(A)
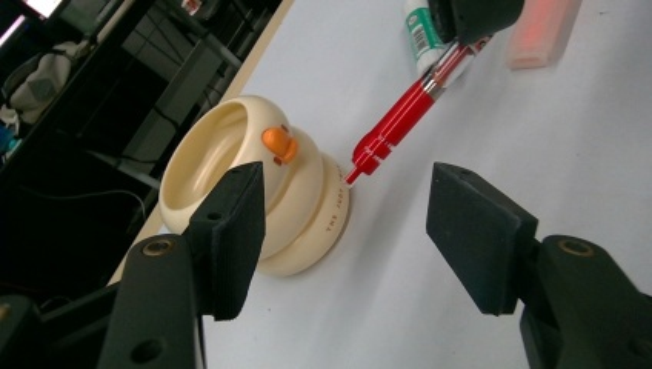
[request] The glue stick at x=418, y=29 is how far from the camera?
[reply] Close to 25.9 cm.
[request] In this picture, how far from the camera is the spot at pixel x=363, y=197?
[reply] Estimated at 24.3 cm.
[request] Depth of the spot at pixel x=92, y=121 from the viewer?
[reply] Close to 138.8 cm.
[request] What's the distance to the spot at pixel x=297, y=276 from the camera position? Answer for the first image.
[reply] Around 24.4 cm.
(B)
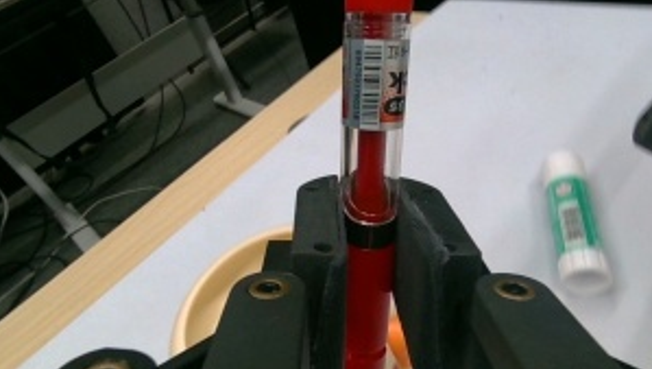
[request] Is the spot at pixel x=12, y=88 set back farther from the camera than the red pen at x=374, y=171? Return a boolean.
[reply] True
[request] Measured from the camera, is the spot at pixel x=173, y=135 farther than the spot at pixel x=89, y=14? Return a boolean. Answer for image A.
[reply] True
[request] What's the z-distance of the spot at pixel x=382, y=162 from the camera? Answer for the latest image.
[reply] That's 9.5 cm.
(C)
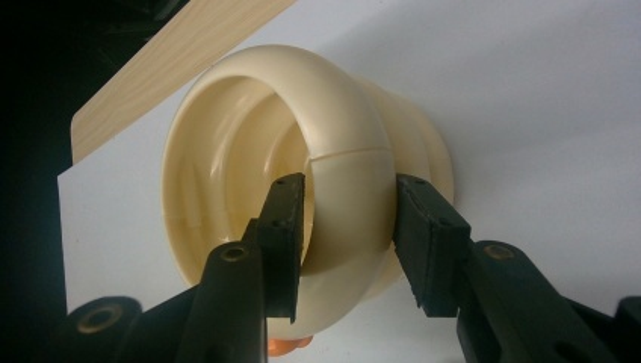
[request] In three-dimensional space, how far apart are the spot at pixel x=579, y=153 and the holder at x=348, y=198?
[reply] It comes to 11.2 cm.
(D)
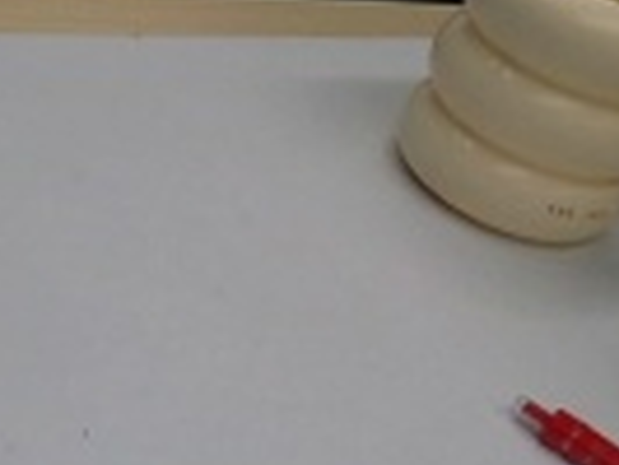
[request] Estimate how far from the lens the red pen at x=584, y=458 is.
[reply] Somewhere near 32.6 cm.
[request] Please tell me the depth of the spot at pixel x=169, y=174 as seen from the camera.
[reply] That's 38.8 cm.
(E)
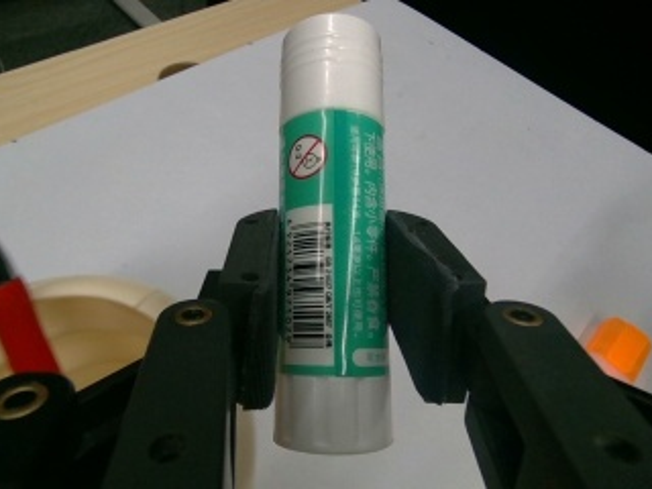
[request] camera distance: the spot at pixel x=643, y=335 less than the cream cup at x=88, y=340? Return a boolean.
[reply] False
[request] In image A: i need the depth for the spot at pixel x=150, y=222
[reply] The spot at pixel x=150, y=222 sits about 47.1 cm away.
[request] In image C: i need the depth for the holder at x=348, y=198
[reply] Looks like 7.9 cm.
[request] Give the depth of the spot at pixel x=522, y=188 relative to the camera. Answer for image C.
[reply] It's 14.3 cm away.
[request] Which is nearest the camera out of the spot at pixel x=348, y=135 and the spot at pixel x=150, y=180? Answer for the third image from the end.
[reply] It's the spot at pixel x=348, y=135.
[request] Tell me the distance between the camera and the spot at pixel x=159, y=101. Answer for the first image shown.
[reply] Depth: 155.1 cm.
